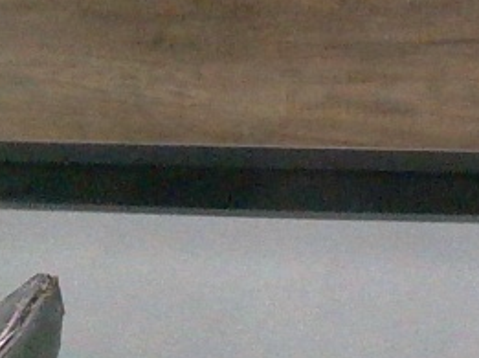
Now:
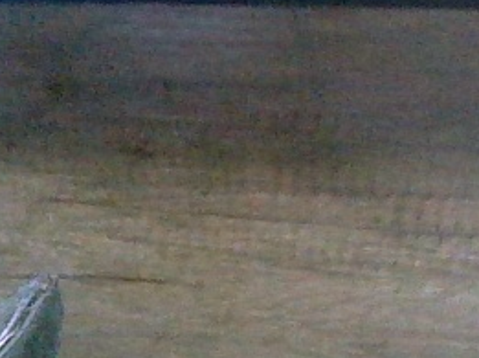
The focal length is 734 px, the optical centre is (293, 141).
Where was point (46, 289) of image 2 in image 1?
on the gripper
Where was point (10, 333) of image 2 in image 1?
on the gripper
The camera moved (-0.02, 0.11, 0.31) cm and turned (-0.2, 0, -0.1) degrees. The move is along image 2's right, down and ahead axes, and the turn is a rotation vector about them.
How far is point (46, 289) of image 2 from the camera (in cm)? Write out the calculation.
Match in image 1: it moves with the camera, so can't triangulate
Estimated depth ≈ 9.7 cm
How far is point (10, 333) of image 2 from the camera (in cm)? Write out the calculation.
Match in image 1: it moves with the camera, so can't triangulate
Estimated depth ≈ 8.4 cm
